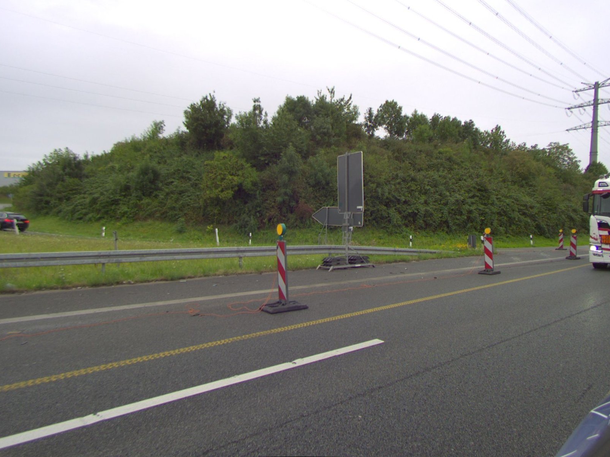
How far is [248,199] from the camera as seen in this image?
111ft

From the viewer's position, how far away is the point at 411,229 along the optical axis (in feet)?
111

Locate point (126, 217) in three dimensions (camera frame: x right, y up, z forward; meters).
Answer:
(-16.29, 0.98, 34.17)

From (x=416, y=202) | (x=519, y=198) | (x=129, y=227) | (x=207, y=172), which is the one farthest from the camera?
(x=519, y=198)

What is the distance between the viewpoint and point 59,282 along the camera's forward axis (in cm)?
860

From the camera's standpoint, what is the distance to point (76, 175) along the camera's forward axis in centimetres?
4149

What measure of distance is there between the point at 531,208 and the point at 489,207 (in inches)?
299

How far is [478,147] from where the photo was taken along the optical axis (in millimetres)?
60375

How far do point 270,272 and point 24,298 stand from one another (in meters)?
6.15

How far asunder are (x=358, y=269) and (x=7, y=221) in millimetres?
29670

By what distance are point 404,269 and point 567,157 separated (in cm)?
7372

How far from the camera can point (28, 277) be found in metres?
8.95

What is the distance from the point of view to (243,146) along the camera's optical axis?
37109 mm

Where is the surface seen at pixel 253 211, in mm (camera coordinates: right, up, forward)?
(-4475, 1403, 32713)

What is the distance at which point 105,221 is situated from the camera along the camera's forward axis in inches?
1355

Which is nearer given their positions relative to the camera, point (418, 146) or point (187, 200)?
point (187, 200)

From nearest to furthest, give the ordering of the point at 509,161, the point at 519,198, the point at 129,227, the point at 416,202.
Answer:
the point at 129,227 → the point at 416,202 → the point at 519,198 → the point at 509,161

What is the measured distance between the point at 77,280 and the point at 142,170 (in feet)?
94.4

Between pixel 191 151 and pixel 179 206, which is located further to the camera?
pixel 191 151

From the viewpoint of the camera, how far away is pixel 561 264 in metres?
15.6

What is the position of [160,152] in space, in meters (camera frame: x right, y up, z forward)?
(-16.41, 8.33, 42.52)

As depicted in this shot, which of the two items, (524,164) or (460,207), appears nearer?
(460,207)

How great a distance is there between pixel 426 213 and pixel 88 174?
122 feet
